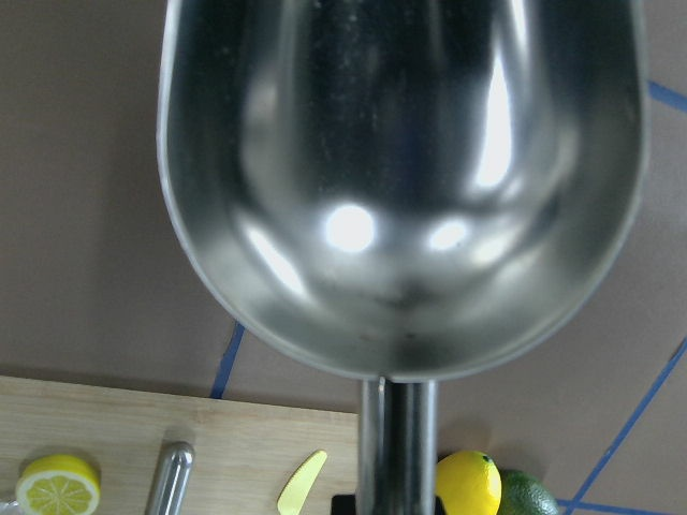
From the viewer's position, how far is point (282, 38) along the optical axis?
0.405ft

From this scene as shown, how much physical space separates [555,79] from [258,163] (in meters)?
0.073

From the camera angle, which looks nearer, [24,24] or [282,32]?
[282,32]

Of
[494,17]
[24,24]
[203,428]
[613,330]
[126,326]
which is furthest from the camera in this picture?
[613,330]

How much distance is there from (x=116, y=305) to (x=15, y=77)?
0.160 metres

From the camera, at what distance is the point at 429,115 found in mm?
118

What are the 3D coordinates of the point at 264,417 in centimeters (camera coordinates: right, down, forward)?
(-6.5, 13.1, 40.2)

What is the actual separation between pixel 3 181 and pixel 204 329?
165 millimetres

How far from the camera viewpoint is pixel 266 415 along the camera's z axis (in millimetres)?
404

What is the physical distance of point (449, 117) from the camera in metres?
0.117

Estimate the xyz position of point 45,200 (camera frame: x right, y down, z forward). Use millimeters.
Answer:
(-196, -37, 325)

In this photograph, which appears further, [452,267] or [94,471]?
[94,471]

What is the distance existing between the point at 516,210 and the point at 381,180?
0.107 feet

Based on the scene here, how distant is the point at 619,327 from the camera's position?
44.3 cm

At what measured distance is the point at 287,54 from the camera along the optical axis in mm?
123

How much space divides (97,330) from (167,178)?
0.980 ft

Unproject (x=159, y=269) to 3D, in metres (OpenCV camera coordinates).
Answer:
(-0.133, 0.010, 0.356)

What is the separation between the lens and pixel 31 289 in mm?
348

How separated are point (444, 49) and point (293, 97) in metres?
0.038

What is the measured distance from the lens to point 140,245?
0.347 meters

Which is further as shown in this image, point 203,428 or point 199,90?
point 203,428

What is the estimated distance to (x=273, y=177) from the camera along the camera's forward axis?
0.395 feet

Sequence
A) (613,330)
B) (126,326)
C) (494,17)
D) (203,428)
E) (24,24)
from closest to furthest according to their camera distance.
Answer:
(494,17) < (24,24) < (126,326) < (203,428) < (613,330)
